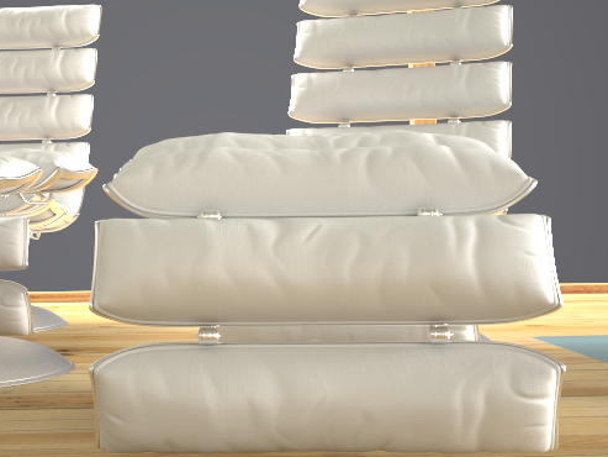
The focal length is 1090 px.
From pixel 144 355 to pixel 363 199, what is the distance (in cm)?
35

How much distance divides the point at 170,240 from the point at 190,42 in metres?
2.61

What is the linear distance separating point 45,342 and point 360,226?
57.7 inches

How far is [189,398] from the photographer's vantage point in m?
1.31

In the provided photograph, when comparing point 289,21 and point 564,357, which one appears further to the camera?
point 289,21

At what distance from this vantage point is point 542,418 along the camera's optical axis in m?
1.34

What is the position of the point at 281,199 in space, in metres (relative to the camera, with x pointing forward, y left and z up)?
(1.44, 0.03, 0.04)

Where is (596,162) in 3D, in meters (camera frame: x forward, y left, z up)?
(4.04, -1.05, 0.24)

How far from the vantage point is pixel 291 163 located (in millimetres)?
1449

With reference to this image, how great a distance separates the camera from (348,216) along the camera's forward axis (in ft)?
4.73

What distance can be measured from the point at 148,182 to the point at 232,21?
2512mm

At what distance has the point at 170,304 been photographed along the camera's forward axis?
1324 mm

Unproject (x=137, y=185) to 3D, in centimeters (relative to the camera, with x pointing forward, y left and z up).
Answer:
(143, 22, 6)

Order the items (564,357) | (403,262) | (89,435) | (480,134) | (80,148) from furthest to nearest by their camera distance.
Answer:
(80,148)
(480,134)
(564,357)
(89,435)
(403,262)

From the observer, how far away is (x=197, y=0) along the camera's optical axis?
3833 mm

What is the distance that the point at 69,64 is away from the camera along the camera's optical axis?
10.8ft

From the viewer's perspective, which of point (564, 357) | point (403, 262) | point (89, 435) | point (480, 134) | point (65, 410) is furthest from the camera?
point (480, 134)

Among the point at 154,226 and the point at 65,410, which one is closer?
the point at 154,226

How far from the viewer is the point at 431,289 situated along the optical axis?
1323 mm

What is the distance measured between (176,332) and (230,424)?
4.96 feet

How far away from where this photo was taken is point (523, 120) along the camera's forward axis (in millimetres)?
4002

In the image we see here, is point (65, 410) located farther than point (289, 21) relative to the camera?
No

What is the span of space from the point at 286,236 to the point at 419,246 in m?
0.16
